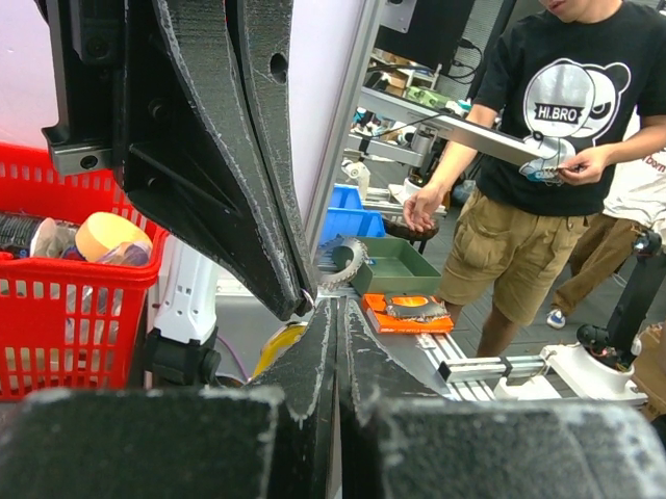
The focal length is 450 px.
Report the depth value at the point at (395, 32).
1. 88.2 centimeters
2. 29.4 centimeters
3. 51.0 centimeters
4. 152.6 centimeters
1
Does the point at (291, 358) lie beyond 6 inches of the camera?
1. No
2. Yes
1
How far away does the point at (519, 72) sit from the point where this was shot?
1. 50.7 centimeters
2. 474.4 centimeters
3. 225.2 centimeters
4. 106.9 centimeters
4
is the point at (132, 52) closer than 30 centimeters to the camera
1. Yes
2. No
1
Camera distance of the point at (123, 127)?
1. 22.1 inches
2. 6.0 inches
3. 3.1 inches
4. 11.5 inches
2
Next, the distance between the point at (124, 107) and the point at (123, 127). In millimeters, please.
8 millimeters
